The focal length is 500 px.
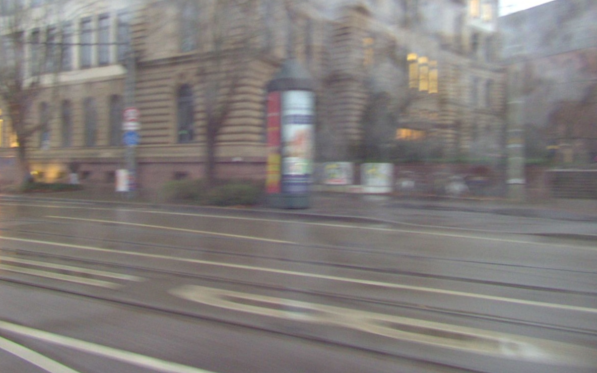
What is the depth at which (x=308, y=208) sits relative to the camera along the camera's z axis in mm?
17326

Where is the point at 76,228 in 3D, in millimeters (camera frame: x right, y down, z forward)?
(-5117, 931, 11363)

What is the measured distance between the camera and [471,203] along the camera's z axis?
19.8m

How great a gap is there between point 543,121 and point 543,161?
5.18 ft

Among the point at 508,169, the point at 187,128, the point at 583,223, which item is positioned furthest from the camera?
the point at 187,128

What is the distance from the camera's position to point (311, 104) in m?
17.6

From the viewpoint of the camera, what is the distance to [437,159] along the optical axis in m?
23.4

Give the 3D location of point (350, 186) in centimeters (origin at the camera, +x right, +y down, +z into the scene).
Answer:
(254, -2, 2482)

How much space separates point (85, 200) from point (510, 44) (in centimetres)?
1859

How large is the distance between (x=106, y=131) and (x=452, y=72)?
29430 millimetres

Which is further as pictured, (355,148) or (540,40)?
(540,40)

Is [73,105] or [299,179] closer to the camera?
[299,179]

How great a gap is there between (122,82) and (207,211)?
1481 cm

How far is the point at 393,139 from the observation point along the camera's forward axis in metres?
25.4

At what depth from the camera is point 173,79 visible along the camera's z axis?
26.2 metres

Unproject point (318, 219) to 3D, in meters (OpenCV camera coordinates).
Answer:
(0.57, 0.95, 15.25)

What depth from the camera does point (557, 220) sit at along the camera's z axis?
14489 millimetres

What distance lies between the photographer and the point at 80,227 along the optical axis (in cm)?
1174

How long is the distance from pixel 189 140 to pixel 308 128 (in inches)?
437

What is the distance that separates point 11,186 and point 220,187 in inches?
499

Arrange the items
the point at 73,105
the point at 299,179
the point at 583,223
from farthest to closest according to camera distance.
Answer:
the point at 73,105, the point at 299,179, the point at 583,223

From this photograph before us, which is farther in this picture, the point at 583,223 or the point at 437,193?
the point at 437,193

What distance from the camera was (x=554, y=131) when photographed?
2069 centimetres
